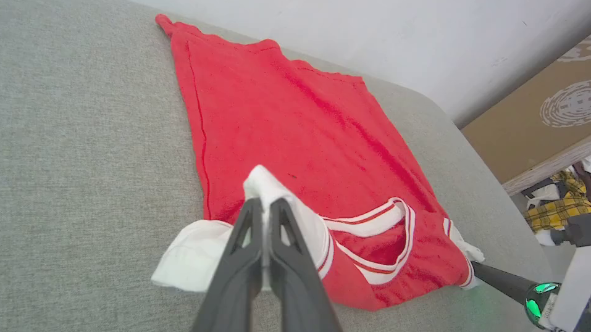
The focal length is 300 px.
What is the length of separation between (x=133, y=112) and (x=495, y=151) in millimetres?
1159

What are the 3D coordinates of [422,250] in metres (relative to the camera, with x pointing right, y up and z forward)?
(0.127, -0.086, 0.316)

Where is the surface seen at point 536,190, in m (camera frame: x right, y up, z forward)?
(0.950, -0.096, 1.240)

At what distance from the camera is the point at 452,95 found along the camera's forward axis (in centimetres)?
104.4

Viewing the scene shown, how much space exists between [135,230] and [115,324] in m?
0.053

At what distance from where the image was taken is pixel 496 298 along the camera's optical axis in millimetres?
388

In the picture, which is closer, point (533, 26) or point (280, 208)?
point (280, 208)

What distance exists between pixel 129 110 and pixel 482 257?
411 millimetres

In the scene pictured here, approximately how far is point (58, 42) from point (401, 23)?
677 mm

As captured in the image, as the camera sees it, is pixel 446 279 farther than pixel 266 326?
Yes

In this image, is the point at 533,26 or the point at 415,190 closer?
the point at 415,190

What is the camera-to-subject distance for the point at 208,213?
0.212 meters

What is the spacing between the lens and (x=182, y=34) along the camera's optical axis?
318 millimetres

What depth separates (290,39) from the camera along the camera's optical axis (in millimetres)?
641

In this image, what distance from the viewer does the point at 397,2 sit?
0.649 m

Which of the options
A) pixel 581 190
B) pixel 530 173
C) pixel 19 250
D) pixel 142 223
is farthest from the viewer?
pixel 581 190

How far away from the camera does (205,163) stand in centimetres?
23.4

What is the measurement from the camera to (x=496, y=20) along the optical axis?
796mm

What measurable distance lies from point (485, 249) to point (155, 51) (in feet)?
1.579

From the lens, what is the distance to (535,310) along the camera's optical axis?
0.961 ft

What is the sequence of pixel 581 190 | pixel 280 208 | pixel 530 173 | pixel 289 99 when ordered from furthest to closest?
pixel 581 190
pixel 530 173
pixel 289 99
pixel 280 208

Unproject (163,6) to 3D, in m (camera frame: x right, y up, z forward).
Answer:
(-0.223, 0.270, 0.496)

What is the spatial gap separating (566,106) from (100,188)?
1161 millimetres
